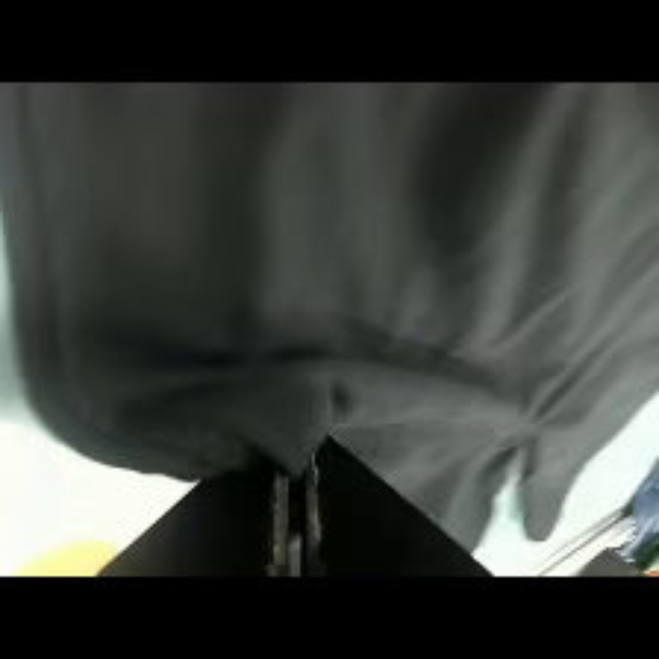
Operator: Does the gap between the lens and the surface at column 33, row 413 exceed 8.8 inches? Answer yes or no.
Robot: no
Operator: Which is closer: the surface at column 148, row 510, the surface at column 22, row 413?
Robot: the surface at column 22, row 413
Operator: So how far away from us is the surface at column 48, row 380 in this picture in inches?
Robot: approx. 5.5 inches
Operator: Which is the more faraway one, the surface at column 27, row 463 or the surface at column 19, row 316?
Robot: the surface at column 27, row 463
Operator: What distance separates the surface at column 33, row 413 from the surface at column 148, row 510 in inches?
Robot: approx. 2.1 inches
